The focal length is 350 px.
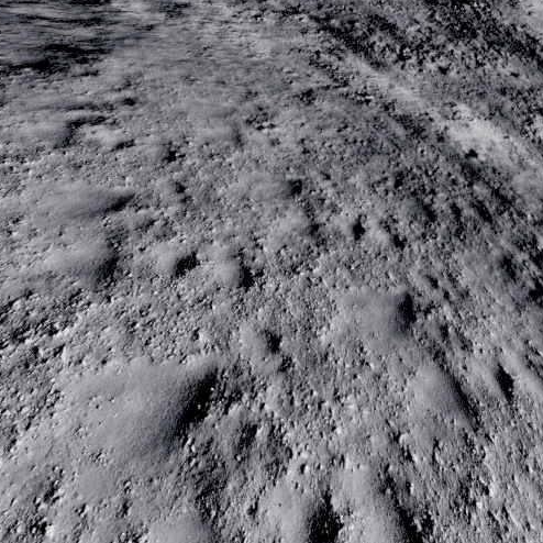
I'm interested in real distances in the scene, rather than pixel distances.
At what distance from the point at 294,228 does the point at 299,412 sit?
13.0 feet

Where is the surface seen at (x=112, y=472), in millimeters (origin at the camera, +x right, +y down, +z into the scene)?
(-1557, 1972, 3826)

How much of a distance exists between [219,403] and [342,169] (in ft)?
25.6

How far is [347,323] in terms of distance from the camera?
600 cm

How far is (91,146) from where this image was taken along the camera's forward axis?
789 centimetres

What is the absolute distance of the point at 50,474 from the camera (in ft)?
12.2

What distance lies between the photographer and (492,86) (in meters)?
22.5

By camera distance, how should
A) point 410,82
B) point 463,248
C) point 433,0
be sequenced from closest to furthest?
point 463,248 < point 410,82 < point 433,0

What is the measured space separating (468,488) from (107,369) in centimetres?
473

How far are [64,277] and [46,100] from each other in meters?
5.98

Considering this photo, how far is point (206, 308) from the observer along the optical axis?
555cm

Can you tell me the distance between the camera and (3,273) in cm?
513

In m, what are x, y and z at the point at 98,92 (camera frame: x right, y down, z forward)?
(-4.74, -4.96, 9.75)

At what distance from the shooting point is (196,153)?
8803 mm

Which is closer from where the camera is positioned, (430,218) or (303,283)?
(303,283)

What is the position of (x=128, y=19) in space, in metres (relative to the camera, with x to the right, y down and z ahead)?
(-6.28, -11.14, 15.17)

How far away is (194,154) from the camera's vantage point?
28.7 ft

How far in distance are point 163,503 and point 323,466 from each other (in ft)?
5.81

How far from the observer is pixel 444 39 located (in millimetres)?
28266

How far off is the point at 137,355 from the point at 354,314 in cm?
348

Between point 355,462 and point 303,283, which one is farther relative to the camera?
point 303,283

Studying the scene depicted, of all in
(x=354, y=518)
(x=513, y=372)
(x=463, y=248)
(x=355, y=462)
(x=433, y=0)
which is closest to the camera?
(x=354, y=518)

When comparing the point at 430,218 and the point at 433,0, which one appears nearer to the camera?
the point at 430,218
